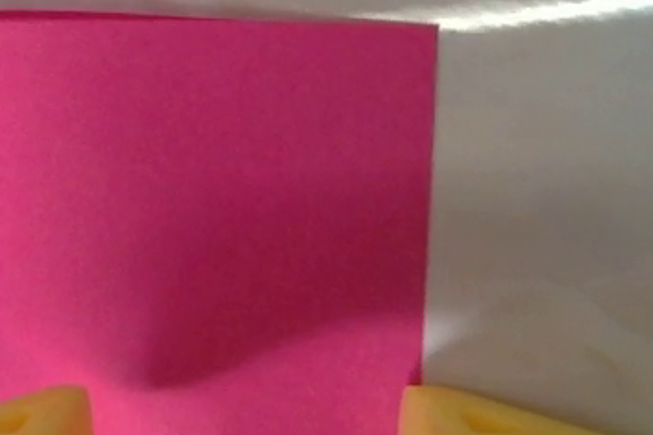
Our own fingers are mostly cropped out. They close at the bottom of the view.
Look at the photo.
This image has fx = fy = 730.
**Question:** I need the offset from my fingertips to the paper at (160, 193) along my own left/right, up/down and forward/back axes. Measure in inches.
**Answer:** Left by 0.5 inches; up by 0.8 inches; forward by 0.9 inches

